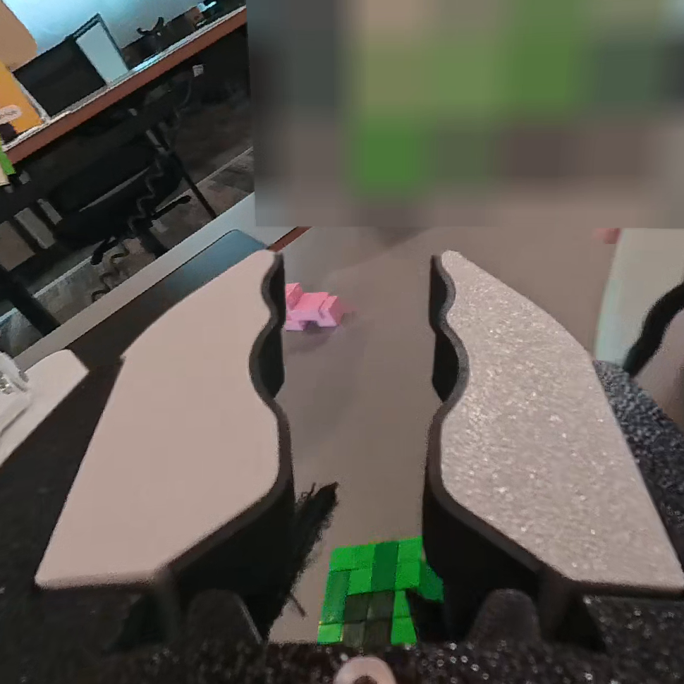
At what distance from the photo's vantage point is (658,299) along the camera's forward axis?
0.159 metres

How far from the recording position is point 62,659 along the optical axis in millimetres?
59

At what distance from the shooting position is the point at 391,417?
0.835ft

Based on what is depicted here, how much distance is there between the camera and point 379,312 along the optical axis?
32.2 centimetres

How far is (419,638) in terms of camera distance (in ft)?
0.533

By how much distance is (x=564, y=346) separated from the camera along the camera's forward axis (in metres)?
0.096
